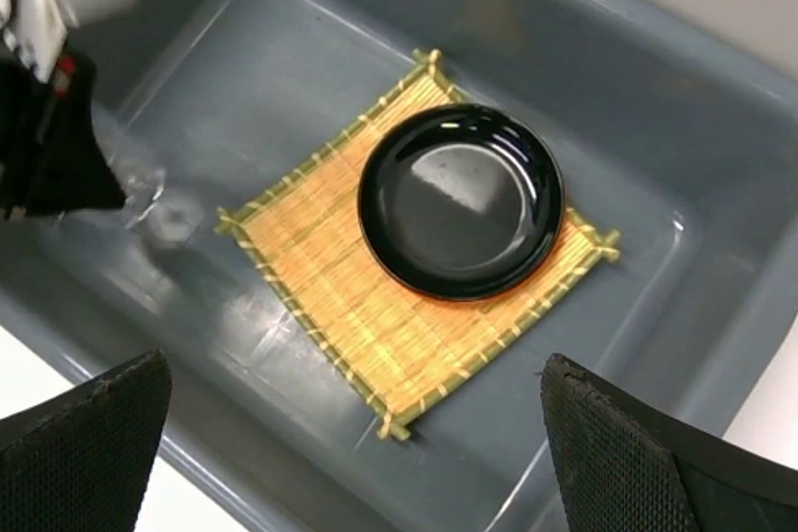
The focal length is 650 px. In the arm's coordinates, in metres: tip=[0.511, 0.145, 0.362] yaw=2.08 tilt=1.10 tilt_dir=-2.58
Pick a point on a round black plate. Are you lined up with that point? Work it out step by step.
Round black plate: pixel (460, 197)
Where the gripper would land if it went straight down: (411, 410)
Gap right in the image ≈ 0.038 m
Gap up in the image ≈ 0.160 m
Image right, in the arm's axes = (cos(yaw), sin(yaw)) = (cos(2.08), sin(2.08)) = (-0.487, 0.873)
Image up, in the arm's axes = (-sin(yaw), cos(yaw)) = (-0.873, -0.487)
Move = gap right · image right + gap up · image up = 0.038 · (-0.487, 0.873) + 0.160 · (-0.873, -0.487) = (-0.158, -0.045) m
Goal = tip + move = (0.511, 0.145) + (-0.158, -0.045) = (0.353, 0.100) m
Length of the move = √((-0.158)² + (-0.045)²) = 0.164 m
Lined up (within 0.02 m)? 0.164 ≥ 0.02, so no
